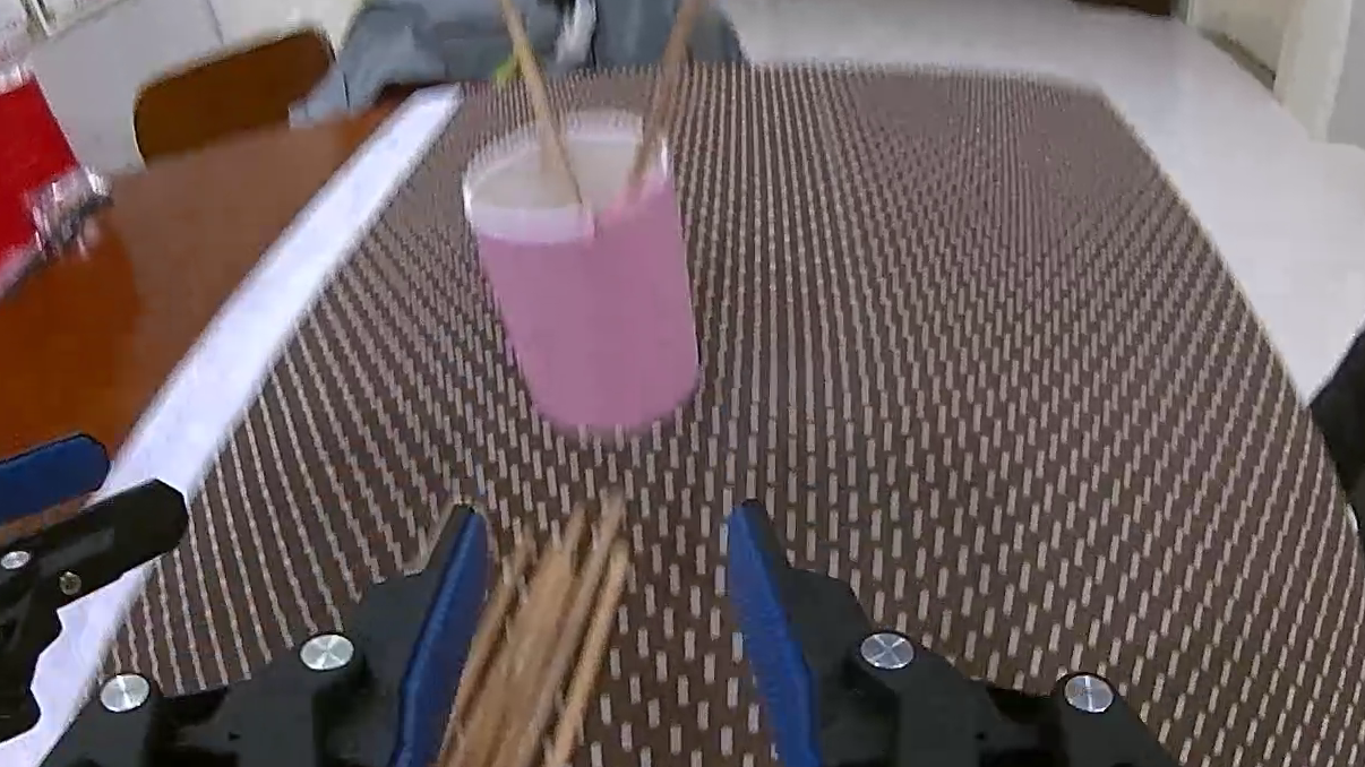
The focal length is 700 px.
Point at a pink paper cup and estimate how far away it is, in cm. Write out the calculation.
Pixel: (593, 292)
Opposite edges: (497, 304), (684, 248)
Size in pixels = √((684 − 497)² + (304 − 248)²) = 195 px
Physical size ≈ 7.6 cm
Depth = focal length × physical size / size in pixels = 700 × 7.6 / 195 = 27.3 cm
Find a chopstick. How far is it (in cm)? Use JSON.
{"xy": [543, 102], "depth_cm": 28.5}
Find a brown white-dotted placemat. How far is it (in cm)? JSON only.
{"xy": [989, 378], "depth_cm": 28.6}
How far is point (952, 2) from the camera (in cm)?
275.4
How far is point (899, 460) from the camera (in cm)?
26.5
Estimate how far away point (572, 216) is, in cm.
23.4
